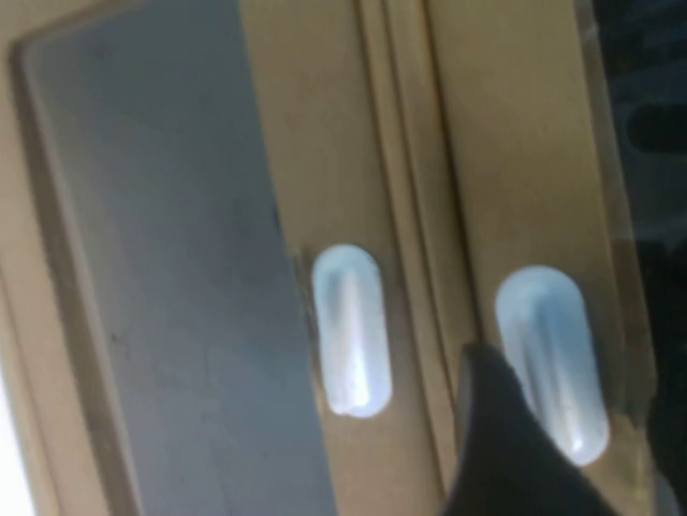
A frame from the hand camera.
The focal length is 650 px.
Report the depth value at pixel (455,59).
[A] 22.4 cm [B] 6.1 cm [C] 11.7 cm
[C]
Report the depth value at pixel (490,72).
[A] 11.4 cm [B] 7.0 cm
[A]
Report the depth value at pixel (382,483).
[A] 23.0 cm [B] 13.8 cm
[B]
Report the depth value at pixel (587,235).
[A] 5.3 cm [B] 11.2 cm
[B]
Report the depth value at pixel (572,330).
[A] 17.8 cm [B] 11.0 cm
[B]
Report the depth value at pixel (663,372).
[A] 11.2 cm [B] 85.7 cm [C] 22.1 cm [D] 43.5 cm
[A]
